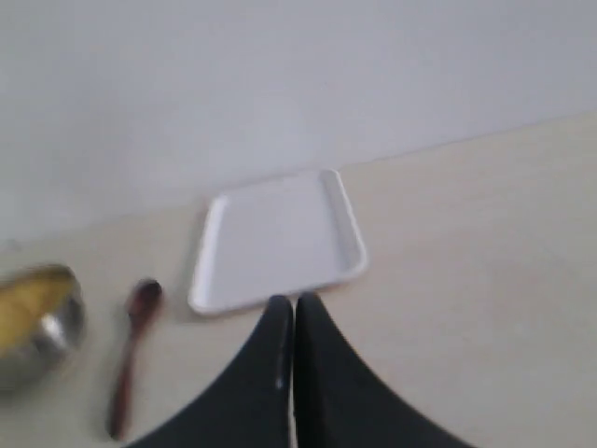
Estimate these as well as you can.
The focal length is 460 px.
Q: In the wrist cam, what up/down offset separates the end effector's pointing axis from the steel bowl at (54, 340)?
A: Down by 20.0 cm
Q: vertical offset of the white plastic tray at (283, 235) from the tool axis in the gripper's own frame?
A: Down by 16.3 cm
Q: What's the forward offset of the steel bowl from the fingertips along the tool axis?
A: 26.5 cm
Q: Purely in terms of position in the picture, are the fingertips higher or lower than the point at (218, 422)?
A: Higher
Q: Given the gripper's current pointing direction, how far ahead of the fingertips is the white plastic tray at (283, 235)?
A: 41.8 cm
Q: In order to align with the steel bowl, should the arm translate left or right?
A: Left
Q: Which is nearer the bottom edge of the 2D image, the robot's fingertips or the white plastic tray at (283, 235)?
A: The robot's fingertips
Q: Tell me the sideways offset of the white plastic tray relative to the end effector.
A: Left by 1.1 cm
